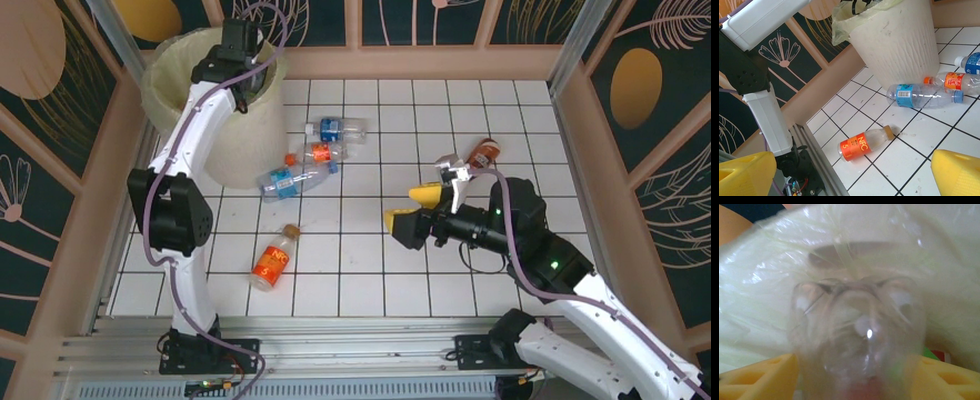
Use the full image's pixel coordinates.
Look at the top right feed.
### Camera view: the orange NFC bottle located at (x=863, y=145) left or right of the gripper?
Right, no doubt.

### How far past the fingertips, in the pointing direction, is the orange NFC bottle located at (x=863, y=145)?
Something like 262mm.

